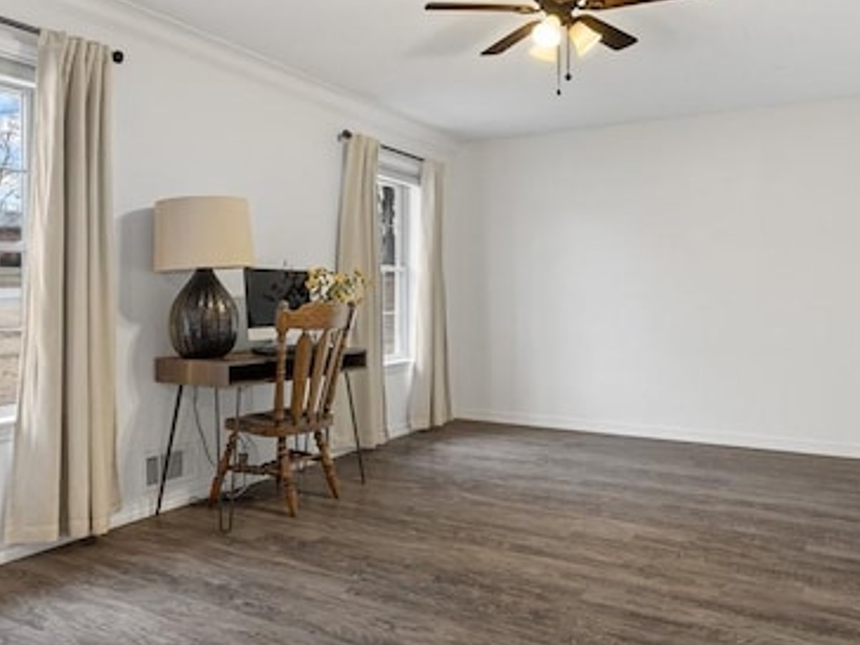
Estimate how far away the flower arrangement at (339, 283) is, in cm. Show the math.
Edges: (305, 284), (366, 287)
Real size ≈ 36.6 cm
Size in the image = √((366 - 305)² + (287 - 284)²) = 61 px
Focal length ≈ 720 px
Distance = focal length × real size / size in the image = 720 × 36.6 / 61 = 432.0 cm
